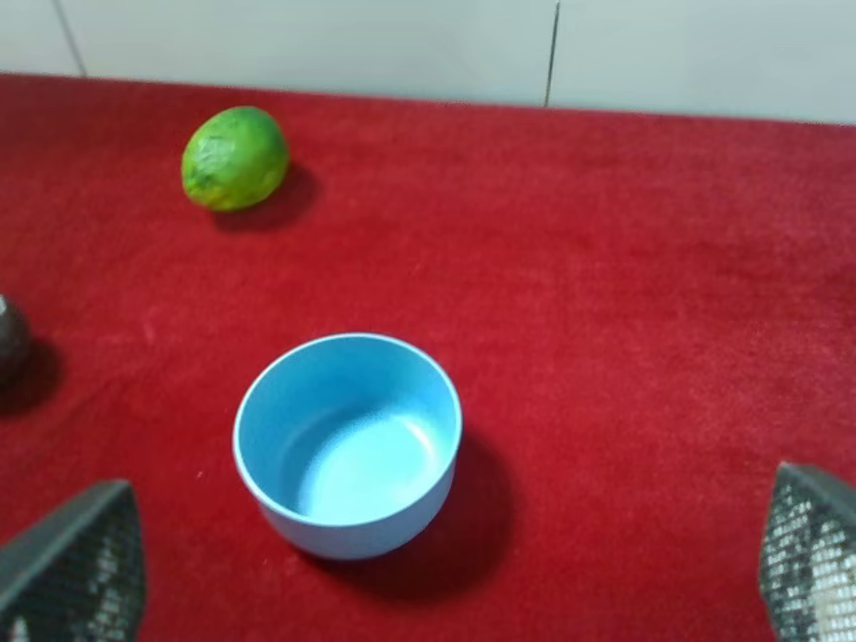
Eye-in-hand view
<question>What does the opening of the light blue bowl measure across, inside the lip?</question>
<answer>11.0 cm.</answer>
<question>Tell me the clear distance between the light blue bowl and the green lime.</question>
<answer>17.8 cm.</answer>
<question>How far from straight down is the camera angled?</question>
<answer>41°.</answer>
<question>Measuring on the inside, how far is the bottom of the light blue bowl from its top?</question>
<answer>5.2 cm.</answer>
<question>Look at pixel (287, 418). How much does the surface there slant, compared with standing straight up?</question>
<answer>15°.</answer>
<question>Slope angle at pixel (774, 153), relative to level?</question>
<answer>0°.</answer>
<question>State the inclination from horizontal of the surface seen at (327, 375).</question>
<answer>78°.</answer>
